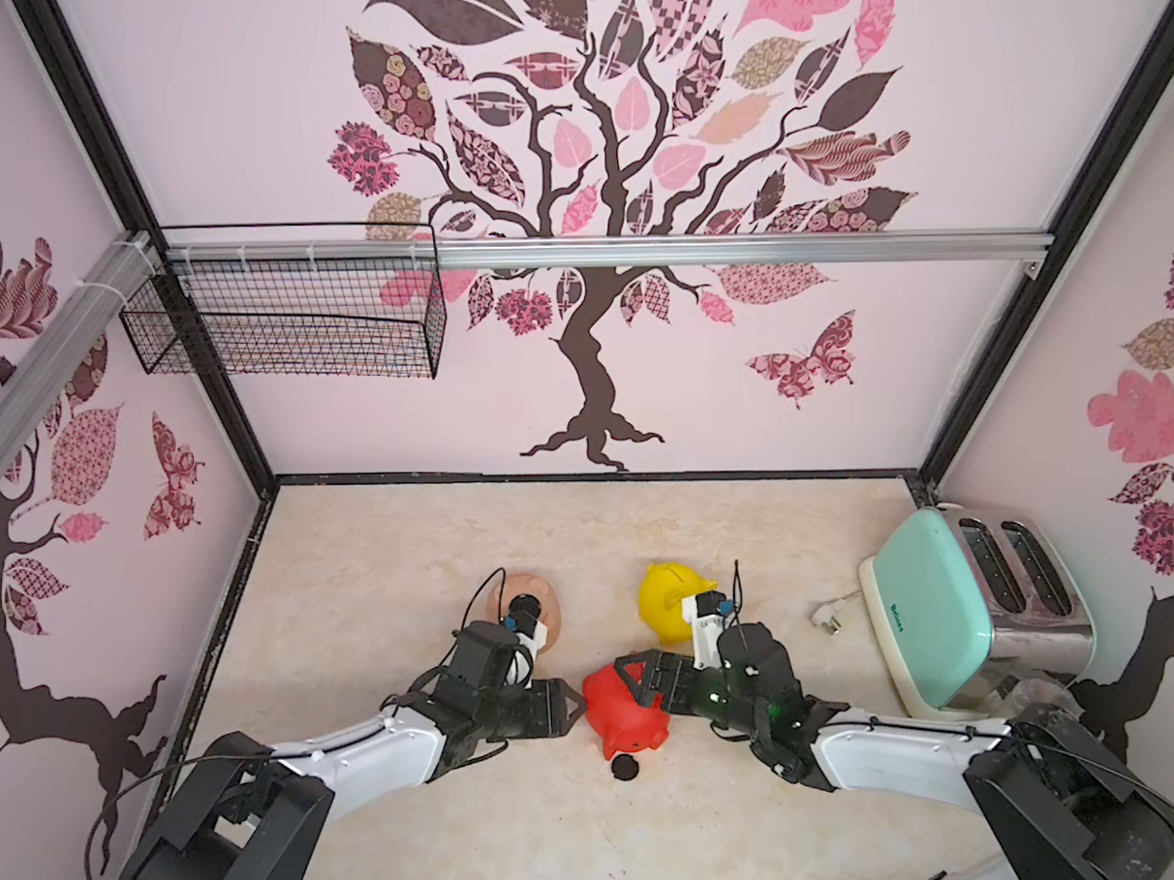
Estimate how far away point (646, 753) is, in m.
0.894
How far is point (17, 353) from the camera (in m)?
0.718
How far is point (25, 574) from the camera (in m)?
0.731
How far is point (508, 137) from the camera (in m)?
0.851
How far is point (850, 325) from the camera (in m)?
1.085
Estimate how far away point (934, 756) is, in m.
0.534
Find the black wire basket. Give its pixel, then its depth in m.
(387, 322), 0.832 m
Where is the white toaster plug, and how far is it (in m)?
(826, 616), 1.029 m
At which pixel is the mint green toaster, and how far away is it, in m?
(968, 606), 0.848 m
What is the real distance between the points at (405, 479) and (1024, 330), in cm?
99.9
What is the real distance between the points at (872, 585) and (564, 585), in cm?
46.3
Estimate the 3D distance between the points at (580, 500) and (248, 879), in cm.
85.6
